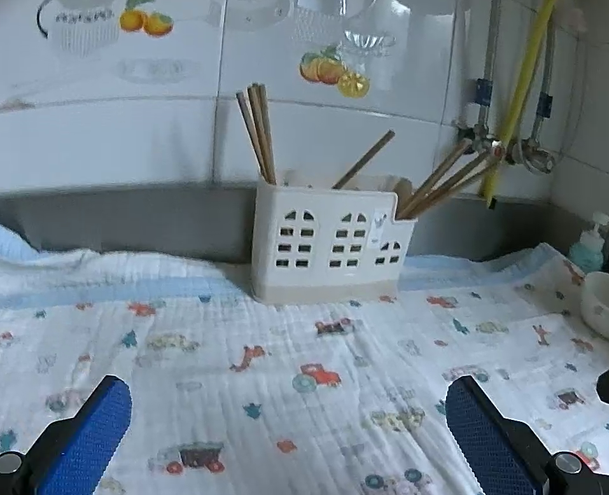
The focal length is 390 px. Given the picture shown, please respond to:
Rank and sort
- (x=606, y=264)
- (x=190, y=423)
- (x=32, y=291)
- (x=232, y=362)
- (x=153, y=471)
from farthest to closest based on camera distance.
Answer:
(x=606, y=264) > (x=32, y=291) > (x=232, y=362) > (x=190, y=423) > (x=153, y=471)

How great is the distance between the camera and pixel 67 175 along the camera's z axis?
419 millimetres

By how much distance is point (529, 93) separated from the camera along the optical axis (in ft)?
1.786

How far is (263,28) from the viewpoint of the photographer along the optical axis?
0.424 m

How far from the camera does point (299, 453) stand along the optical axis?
266 mm

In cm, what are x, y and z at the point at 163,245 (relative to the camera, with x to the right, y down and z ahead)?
(-17.9, -0.4, 47.8)

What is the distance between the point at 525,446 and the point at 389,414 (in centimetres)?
26.1

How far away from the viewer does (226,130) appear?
466 millimetres

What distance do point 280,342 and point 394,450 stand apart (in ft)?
0.534

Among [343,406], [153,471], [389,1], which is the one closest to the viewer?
[153,471]

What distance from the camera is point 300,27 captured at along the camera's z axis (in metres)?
0.436

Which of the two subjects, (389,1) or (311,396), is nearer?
(311,396)

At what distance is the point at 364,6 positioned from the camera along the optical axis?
447 millimetres

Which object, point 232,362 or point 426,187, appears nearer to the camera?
point 232,362

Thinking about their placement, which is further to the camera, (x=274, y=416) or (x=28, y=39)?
(x=28, y=39)

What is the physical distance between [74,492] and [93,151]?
446 mm

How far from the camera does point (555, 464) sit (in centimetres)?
6.2

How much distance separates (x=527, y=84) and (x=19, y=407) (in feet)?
2.509

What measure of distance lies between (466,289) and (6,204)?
0.646 metres

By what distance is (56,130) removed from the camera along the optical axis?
0.393 m

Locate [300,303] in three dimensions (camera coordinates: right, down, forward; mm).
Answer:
(-4, 66, 460)

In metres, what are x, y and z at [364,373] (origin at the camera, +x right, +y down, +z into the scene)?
(0.058, 0.120, 0.358)

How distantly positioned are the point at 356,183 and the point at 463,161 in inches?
9.18
